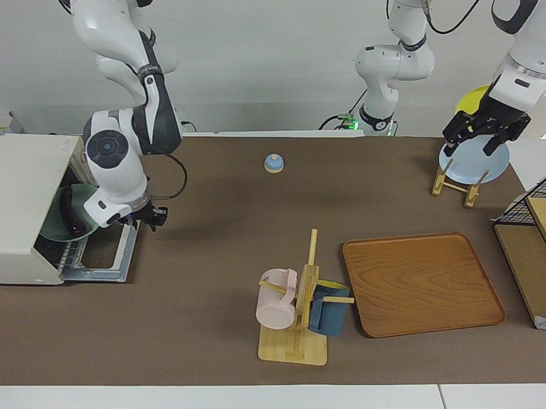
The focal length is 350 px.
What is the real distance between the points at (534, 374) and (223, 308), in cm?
74.3
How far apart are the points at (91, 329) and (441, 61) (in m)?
1.863
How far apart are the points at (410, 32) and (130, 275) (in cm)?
105.0
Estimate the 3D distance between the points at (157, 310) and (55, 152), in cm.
48.7
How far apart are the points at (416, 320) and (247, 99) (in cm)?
138.8
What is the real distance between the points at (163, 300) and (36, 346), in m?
0.300
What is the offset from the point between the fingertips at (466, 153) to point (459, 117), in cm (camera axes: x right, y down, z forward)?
-6.0, -5.5, -8.1
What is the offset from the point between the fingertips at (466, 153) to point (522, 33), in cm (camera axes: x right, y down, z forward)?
-1.9, -16.1, -18.8
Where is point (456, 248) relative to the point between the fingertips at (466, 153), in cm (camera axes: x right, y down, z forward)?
12.0, 23.2, 25.3
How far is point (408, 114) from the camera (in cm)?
199.3
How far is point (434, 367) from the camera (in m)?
0.807
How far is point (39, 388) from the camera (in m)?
0.773
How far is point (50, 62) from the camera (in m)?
1.636
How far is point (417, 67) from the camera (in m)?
1.110
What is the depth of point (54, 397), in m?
0.763
